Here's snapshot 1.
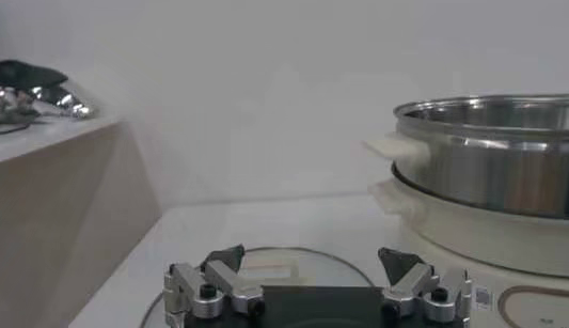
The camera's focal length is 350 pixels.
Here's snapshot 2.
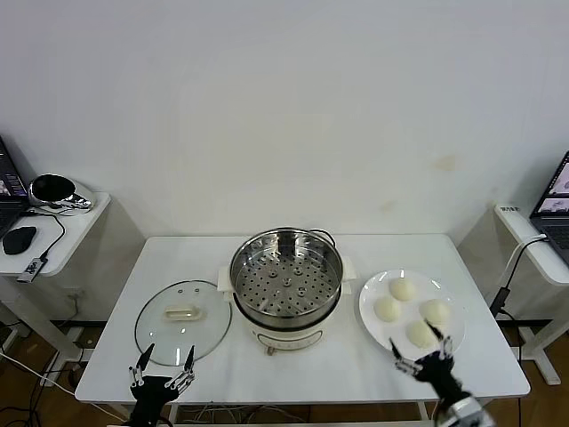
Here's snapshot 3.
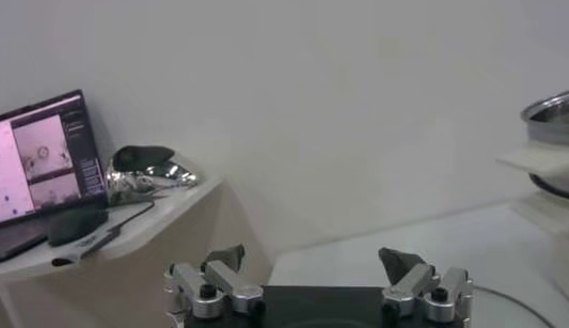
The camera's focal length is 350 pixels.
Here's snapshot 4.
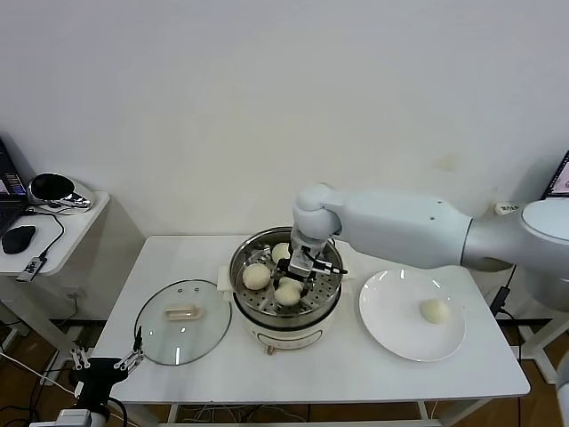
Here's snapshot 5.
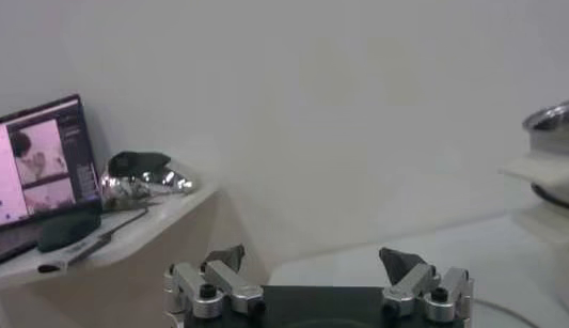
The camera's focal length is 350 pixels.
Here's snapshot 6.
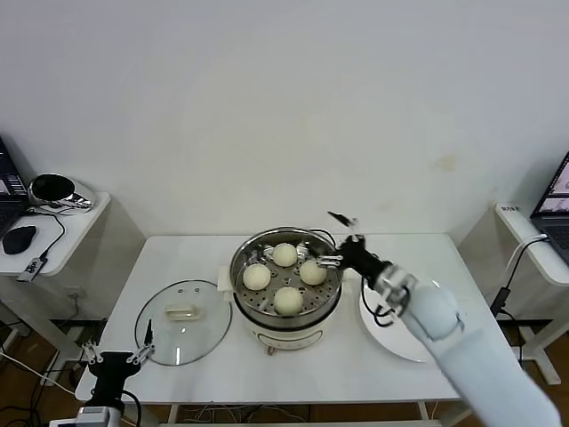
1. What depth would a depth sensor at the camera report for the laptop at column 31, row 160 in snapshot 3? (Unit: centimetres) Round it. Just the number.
77
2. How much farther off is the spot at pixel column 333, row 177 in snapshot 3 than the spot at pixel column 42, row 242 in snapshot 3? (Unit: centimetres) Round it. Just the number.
14
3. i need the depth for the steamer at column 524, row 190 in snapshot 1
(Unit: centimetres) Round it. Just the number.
28
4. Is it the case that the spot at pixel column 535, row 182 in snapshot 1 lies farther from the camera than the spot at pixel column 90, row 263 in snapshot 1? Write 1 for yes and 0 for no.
0
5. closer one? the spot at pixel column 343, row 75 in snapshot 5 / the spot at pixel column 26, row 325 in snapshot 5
spot at pixel column 343, row 75 in snapshot 5
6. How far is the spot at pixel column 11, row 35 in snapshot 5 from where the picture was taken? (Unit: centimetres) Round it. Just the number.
76
